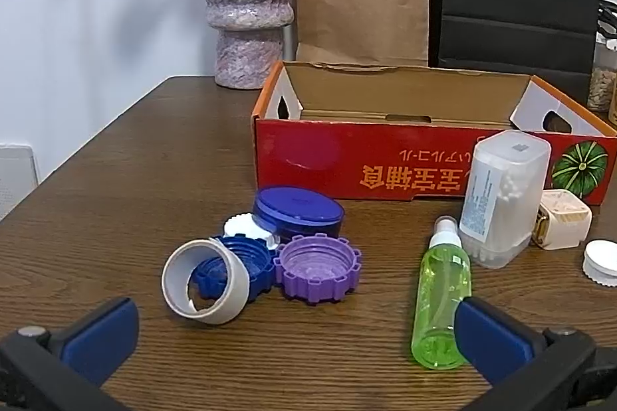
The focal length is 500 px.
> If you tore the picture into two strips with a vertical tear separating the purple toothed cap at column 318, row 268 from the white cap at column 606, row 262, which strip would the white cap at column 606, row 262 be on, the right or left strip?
Right
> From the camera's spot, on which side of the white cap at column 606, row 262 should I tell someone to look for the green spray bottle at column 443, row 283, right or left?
Left
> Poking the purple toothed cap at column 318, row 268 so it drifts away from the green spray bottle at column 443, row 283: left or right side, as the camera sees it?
Right
